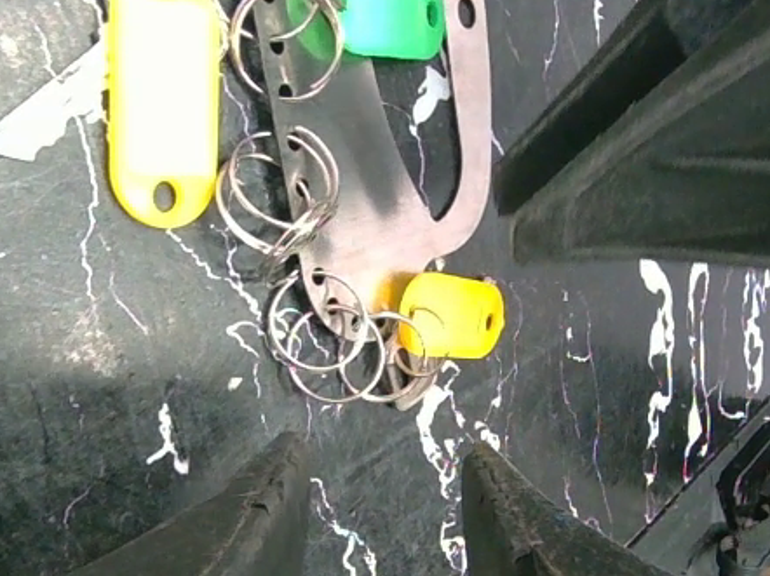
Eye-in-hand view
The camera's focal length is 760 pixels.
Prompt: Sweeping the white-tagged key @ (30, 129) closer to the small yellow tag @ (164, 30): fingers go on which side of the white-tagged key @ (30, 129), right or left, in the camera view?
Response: Left

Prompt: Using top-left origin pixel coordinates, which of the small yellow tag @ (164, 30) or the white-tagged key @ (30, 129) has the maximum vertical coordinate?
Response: The white-tagged key

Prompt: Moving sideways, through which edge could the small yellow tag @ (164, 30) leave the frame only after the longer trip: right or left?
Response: Right

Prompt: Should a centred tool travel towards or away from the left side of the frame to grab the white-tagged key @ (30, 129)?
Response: Towards

